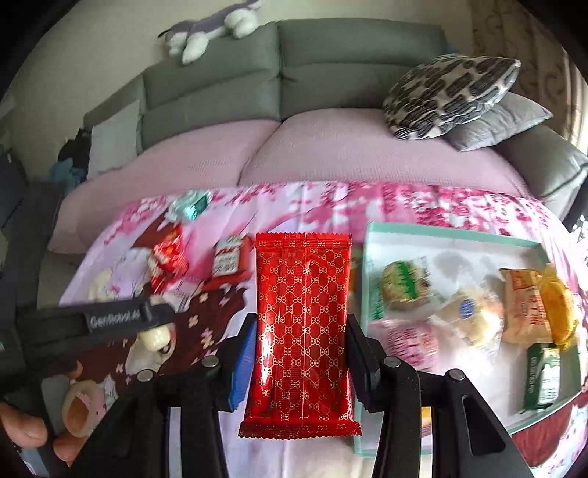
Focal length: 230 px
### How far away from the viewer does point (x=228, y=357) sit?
3.1 inches.

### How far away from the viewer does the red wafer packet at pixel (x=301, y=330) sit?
3.9 inches.

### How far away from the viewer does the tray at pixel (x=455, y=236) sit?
9.0 inches.

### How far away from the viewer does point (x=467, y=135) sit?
14.4 inches.

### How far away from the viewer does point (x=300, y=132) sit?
21.4 inches.

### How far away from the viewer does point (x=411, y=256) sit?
9.5 inches.

